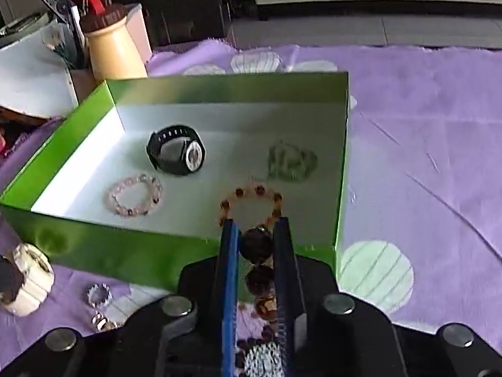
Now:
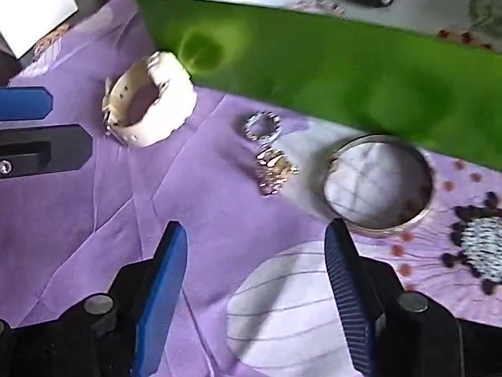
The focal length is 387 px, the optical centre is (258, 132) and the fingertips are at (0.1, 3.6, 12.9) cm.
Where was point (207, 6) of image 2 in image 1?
[41, 217]
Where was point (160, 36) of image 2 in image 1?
[21, 230]
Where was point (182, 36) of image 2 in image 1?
[35, 230]
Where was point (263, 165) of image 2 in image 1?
[96, 327]
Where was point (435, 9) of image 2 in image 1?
[240, 162]
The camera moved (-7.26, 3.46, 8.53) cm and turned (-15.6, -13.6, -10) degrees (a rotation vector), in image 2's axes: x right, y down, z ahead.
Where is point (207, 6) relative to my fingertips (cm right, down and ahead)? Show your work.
Same point in image 1: (41, 217)
Lens distortion: too large to triangulate
Depth ~ 20.3 cm
Right of the camera ~ -2.8 cm
Down from the camera ~ -6.9 cm
From the fingertips = (right, down, depth) - fingertips = (-2.8, -6.9, 20.3) - (0.1, 3.6, 12.9) = (-2.9, -10.5, 7.4) cm
Between the fingers? no
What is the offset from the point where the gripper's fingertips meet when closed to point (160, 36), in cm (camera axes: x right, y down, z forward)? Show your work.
Same point in image 1: (21, 230)
Lens distortion: too large to triangulate
Depth ~ 24.7 cm
Right of the camera ~ -6.5 cm
Down from the camera ~ -6.4 cm
From the fingertips = (right, down, depth) - fingertips = (-6.5, -6.4, 24.7) - (0.1, 3.6, 12.9) = (-6.6, -10.0, 11.8) cm
Between the fingers? no
